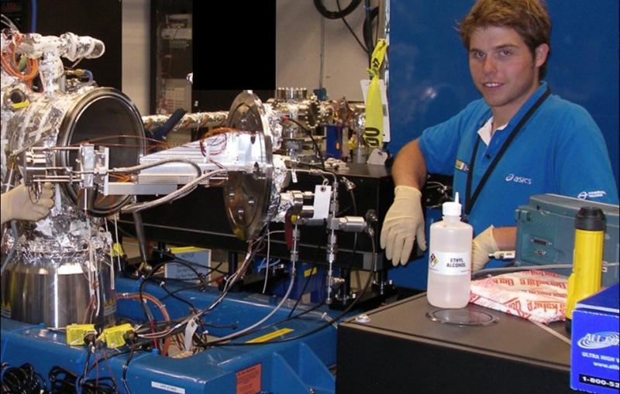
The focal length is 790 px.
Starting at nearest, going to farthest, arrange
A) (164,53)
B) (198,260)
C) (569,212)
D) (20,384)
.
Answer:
(569,212), (20,384), (198,260), (164,53)

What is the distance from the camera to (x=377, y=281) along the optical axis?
7.43ft

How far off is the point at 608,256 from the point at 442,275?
10.5 inches

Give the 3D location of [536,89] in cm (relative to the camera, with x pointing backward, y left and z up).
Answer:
(-219, -63, 30)

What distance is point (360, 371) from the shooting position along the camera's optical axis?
1200 mm

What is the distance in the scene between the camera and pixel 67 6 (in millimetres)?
3170

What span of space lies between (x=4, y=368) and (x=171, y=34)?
3660 mm

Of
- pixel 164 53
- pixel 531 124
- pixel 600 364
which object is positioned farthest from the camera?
pixel 164 53

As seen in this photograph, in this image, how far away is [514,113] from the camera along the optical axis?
7.04ft

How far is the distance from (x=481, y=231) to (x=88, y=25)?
196cm

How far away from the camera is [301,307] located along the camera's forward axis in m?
2.09

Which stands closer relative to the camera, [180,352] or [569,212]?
[569,212]

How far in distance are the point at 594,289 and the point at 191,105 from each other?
4171mm

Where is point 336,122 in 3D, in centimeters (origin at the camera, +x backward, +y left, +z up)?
(-309, -11, 29)

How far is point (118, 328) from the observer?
1706mm

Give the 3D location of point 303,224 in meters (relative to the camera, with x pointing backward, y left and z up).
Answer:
(-1.90, 0.02, -0.07)

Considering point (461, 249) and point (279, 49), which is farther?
point (279, 49)

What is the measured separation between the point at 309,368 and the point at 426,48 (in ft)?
4.14

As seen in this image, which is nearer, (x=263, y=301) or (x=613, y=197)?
(x=613, y=197)

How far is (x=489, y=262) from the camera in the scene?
76.8 inches

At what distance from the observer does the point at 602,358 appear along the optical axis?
958 millimetres

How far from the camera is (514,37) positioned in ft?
6.88

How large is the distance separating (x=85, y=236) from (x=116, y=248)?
26 centimetres
